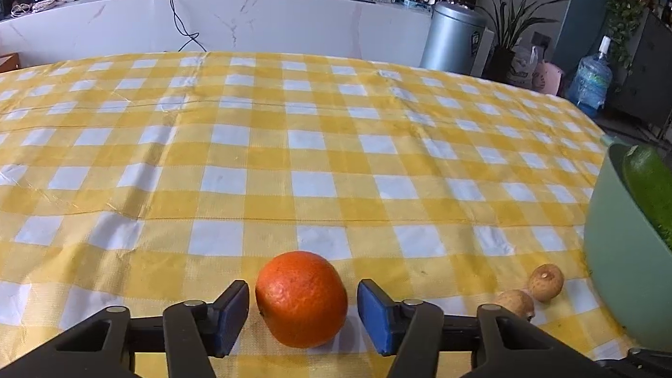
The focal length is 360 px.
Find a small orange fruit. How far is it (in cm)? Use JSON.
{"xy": [301, 296], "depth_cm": 13.7}
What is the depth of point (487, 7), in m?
1.641
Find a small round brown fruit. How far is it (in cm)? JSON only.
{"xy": [544, 283], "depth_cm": 18.2}
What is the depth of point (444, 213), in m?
0.243
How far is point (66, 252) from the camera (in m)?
0.177
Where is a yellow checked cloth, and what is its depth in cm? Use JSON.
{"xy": [145, 182], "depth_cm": 23.4}
